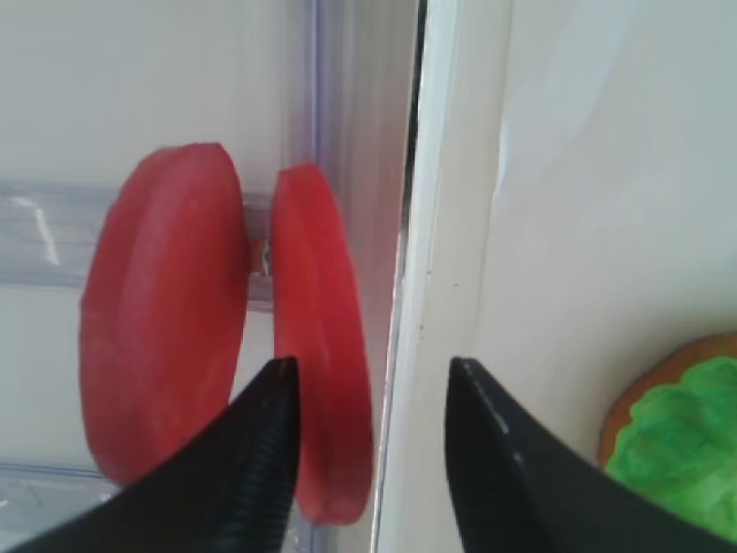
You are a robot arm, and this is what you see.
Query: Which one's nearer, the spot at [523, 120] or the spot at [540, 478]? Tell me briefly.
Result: The spot at [540, 478] is the nearer one.
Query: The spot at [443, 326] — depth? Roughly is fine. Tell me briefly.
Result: Its depth is about 187 mm.
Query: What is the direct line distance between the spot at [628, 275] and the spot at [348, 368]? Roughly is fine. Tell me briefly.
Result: I'd say 114 mm.
